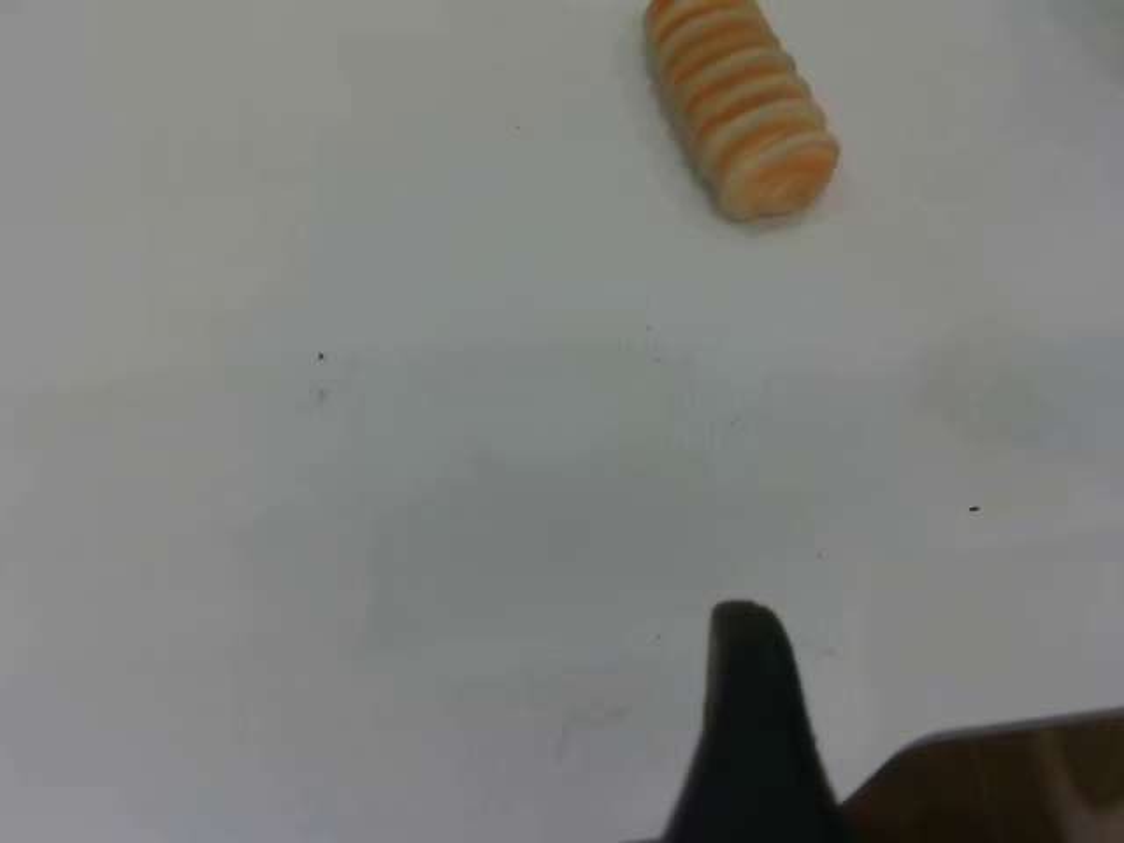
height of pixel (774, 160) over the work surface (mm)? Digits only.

37

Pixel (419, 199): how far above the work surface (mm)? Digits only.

0

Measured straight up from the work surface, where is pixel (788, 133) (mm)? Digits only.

41

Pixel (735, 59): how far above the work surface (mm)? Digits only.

41

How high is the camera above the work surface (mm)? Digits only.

429

